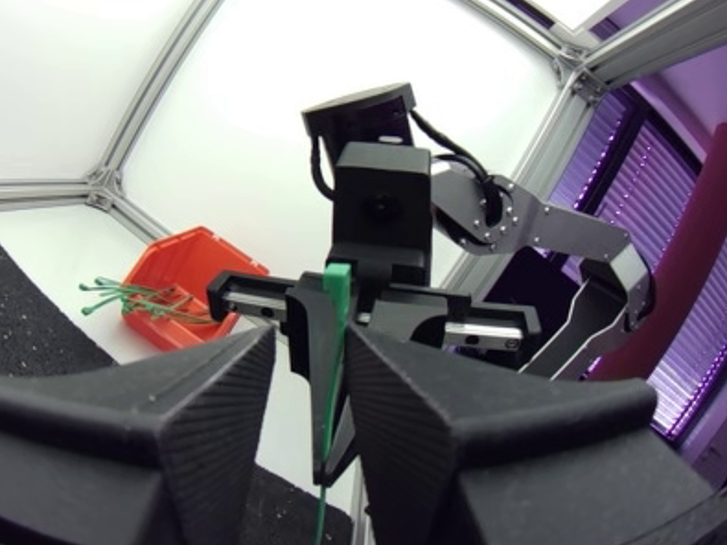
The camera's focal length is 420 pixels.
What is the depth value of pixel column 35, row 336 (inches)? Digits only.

13.8

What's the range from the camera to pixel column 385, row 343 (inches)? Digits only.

3.8

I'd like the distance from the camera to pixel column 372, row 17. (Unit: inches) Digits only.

27.3

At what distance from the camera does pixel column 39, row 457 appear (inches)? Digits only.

1.4

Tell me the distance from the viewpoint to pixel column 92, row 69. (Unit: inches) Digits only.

21.1

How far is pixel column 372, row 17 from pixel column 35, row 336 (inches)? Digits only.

30.0

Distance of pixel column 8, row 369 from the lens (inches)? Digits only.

11.3

